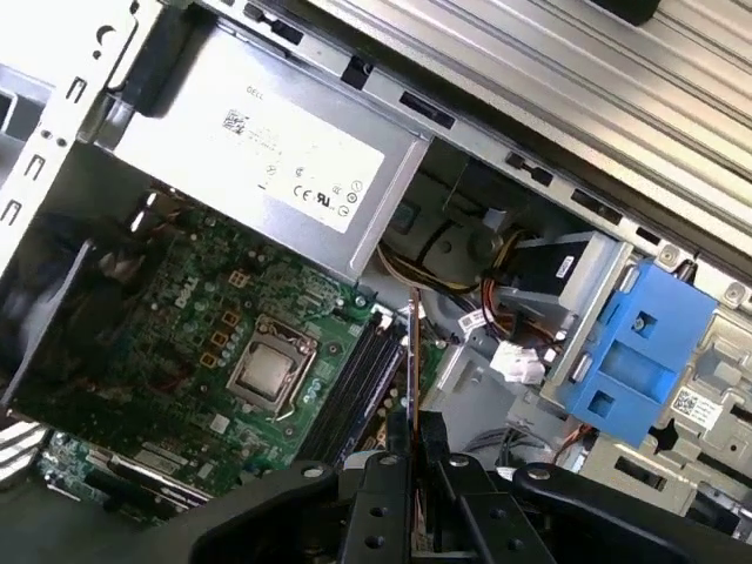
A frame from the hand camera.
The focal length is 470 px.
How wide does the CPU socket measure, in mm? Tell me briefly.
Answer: Probably around 50mm.
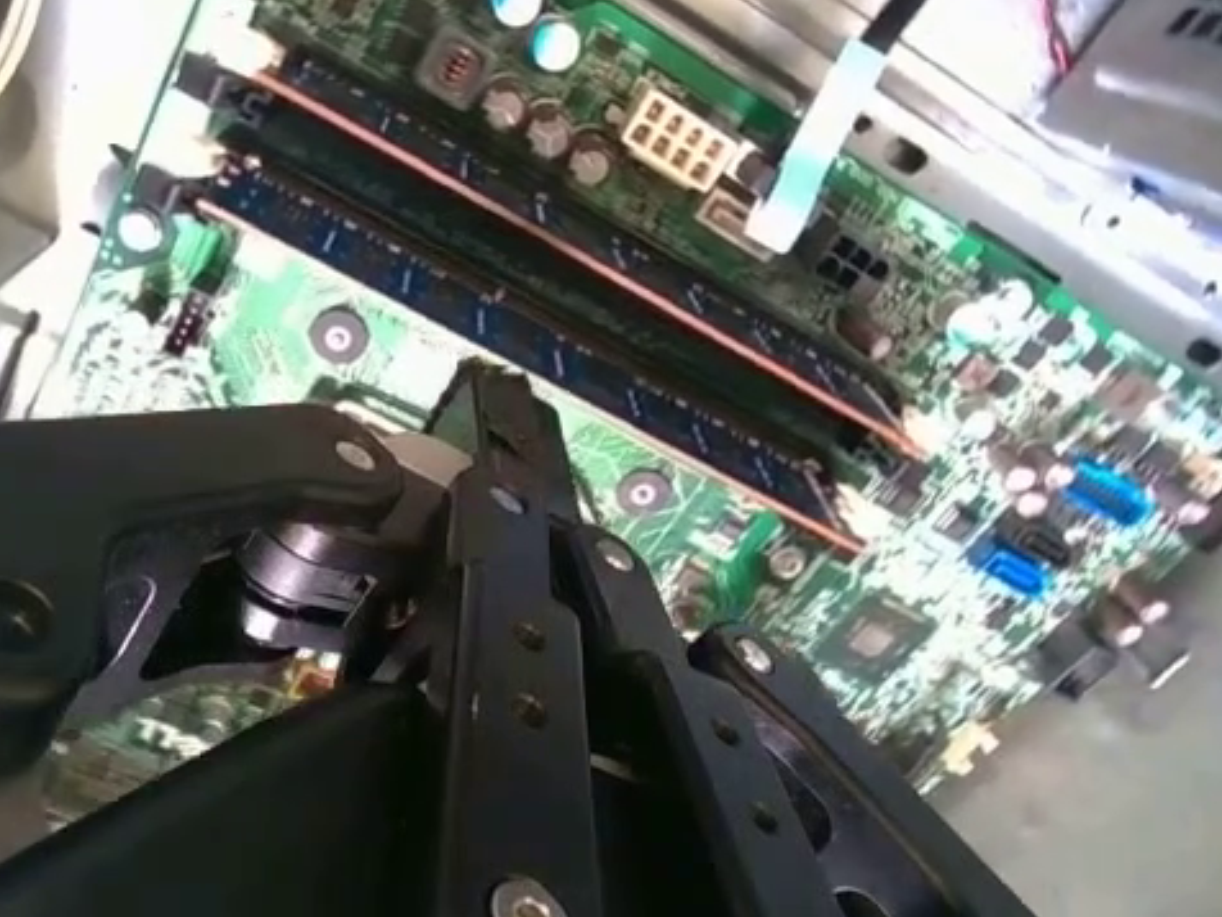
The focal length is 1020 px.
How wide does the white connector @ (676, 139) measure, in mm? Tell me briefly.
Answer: Probably around 11mm.
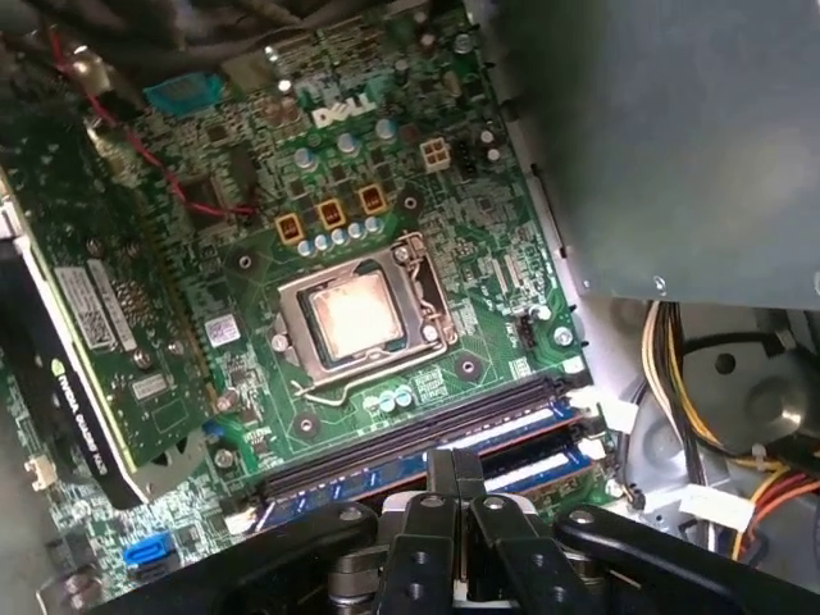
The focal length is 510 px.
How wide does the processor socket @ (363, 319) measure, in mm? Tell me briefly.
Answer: Probably around 69mm.
